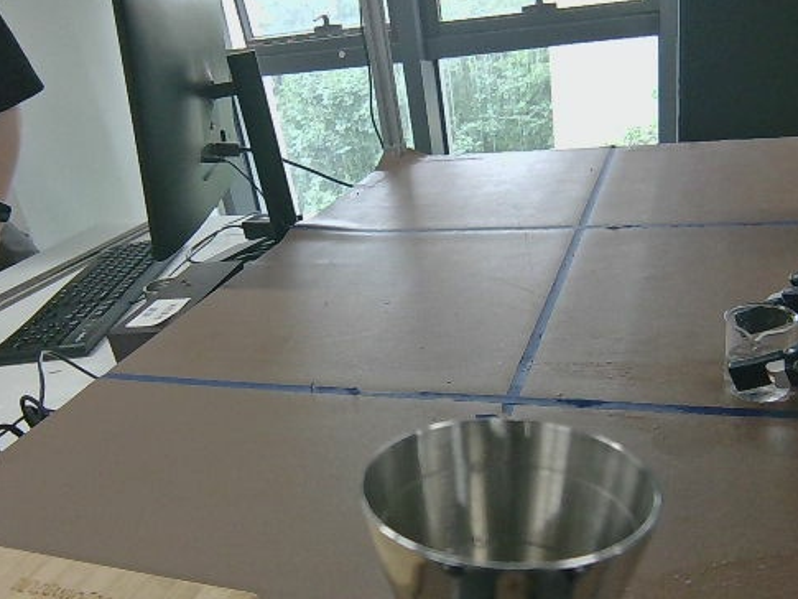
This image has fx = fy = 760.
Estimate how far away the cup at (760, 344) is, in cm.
55.3
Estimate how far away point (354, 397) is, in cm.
63.6
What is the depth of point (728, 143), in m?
1.196
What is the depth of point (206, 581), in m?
0.459
